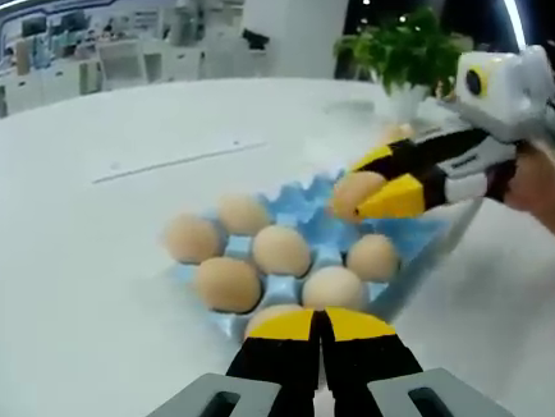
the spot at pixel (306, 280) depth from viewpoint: 0.176 m
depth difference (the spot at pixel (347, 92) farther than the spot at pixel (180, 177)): 0.635 m
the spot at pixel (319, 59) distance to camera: 2.997 m
